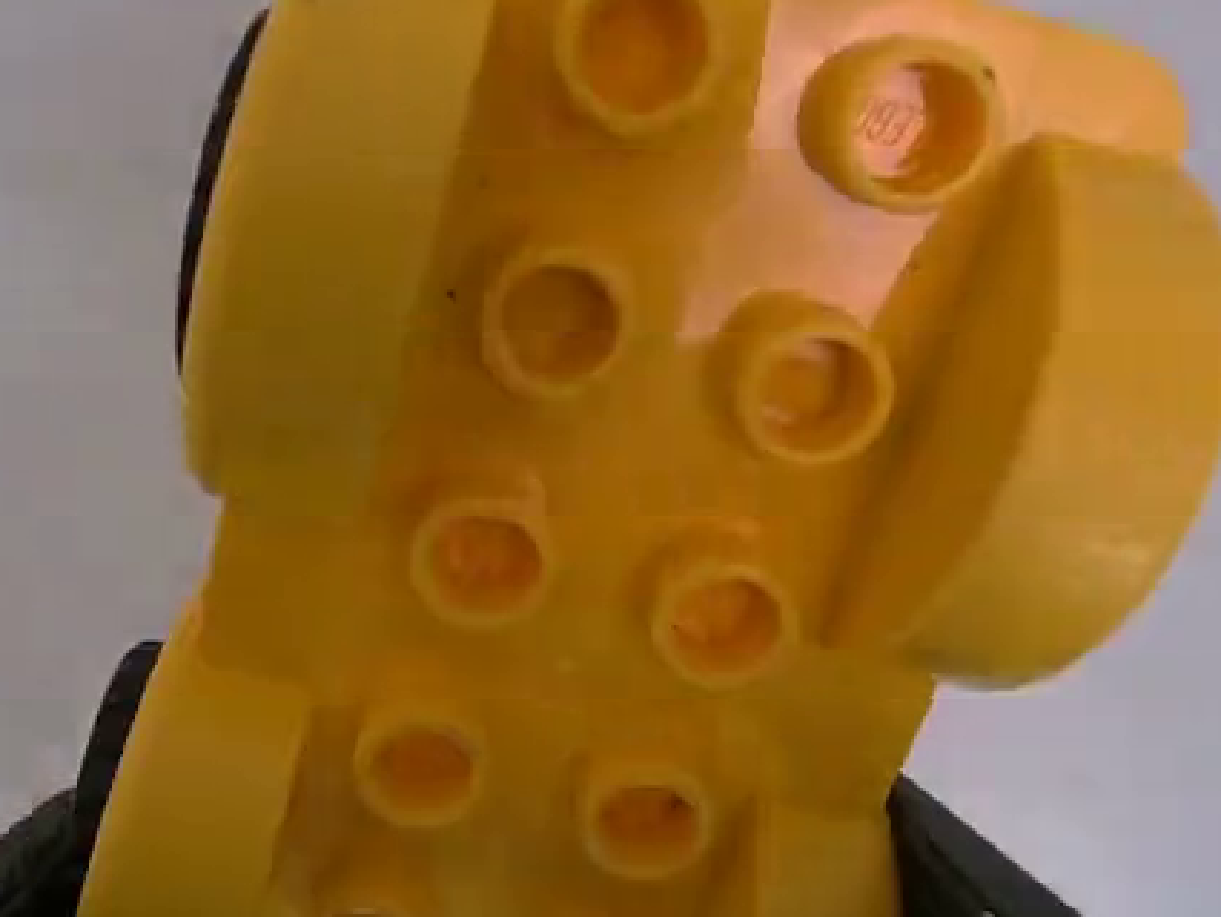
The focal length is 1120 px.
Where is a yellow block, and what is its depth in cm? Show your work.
Location: (715, 336)
Edges: (187, 430), (1038, 675)
Size in pixels = sqrt((1038 - 187)**2 + (675 - 430)**2) = 886 px
True size ~ 5.2 cm
Depth = focal length * true size / size in pixels = 1120 * 5.2 / 886 = 6.6 cm
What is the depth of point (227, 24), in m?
0.149
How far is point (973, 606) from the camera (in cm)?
6.3
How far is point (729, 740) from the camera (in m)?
0.074
